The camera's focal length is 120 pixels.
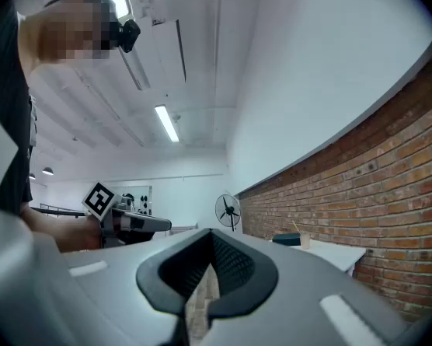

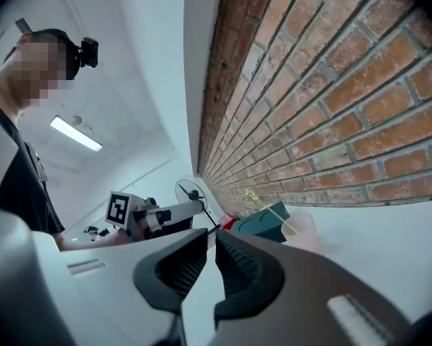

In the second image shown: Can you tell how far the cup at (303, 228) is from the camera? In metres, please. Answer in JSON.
{"estimate_m": 0.22}

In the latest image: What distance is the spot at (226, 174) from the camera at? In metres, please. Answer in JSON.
{"estimate_m": 1.04}

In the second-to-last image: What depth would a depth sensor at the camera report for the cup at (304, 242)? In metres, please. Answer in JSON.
{"estimate_m": 0.67}

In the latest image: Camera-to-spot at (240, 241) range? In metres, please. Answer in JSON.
{"estimate_m": 0.08}

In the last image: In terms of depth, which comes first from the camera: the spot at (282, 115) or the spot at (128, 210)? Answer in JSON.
{"estimate": "spot at (128, 210)"}

